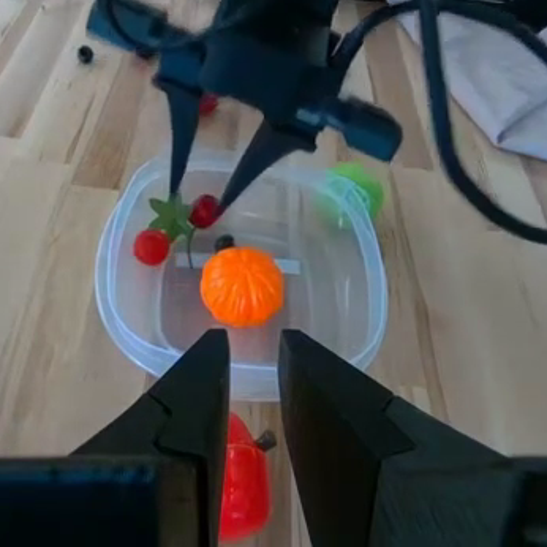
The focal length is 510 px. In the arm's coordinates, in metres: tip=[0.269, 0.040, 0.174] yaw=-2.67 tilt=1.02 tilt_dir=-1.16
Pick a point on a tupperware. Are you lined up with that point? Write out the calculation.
Tupperware: at (120, 294)
Where the gripper would land, going straight down: (201, 538)
Error right in the image ≈ -0.055 m
Error up in the image ≈ 0.141 m
Image right, in the arm's axes = (cos(yaw), sin(yaw)) = (cos(-2.67), sin(-2.67)) = (-0.891, -0.454)
Image up, in the arm's axes = (-sin(yaw), cos(yaw)) = (0.454, -0.891)
Move = error right × image right + error up × image up = -0.055 × (-0.891, -0.454) + 0.141 × (0.454, -0.891) = (0.113, -0.101) m
New position = tip + move = (0.269, 0.040) + (0.113, -0.101) = (0.382, -0.061) m
Length of the move = √(0.113² + (-0.101)²) = 0.152 m
Lined up (within 0.02 m)? 0.152 ≥ 0.02, so no
